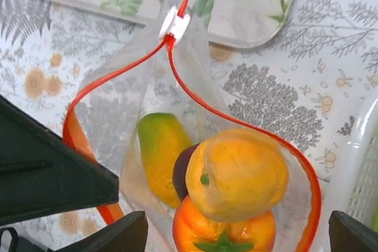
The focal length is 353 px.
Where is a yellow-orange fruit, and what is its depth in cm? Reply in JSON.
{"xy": [237, 173], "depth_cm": 19.5}
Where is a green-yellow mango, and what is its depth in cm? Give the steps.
Pixel: (161, 147)
Opposite edges: (162, 113), (173, 208)
Size in pixels = √((173 − 162)² + (208 − 113)²) = 96 px
Real size ≈ 10.3 cm
Distance = focal length × real size ÷ size in pixels = 353 × 10.3 ÷ 96 = 37.9 cm
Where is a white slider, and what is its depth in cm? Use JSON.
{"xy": [176, 23], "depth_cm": 15.8}
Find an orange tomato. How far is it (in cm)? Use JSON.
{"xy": [223, 244], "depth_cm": 24.4}
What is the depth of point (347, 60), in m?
0.37
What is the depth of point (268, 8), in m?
0.39
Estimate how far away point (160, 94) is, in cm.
45.5
